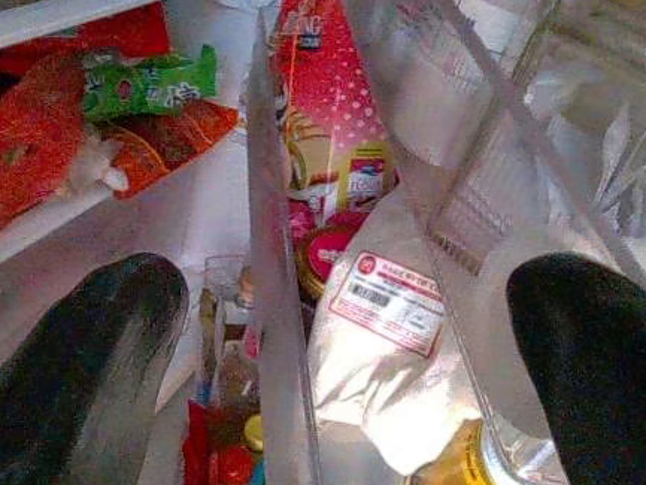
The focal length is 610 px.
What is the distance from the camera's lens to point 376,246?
0.297 metres

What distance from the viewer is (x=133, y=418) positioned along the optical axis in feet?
0.265

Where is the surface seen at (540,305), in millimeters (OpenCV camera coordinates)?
(33, 10, 93)

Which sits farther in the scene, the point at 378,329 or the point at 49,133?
the point at 49,133

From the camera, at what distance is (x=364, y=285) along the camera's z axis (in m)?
0.292

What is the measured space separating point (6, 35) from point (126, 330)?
41.9 cm

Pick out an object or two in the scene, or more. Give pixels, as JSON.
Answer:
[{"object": "red packet", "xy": [328, 132]}]

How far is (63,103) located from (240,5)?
0.787ft

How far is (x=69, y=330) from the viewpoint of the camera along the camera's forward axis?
0.070 metres

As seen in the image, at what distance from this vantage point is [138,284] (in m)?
0.084

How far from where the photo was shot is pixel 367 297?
290 millimetres

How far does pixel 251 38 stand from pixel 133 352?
0.683 metres

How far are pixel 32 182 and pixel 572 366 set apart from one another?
1.858 feet

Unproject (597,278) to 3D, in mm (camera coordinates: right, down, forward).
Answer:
(39, 5, 88)

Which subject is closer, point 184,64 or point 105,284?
point 105,284

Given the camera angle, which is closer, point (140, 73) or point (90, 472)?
point (90, 472)

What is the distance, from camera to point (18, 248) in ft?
1.854

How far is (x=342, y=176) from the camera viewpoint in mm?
380
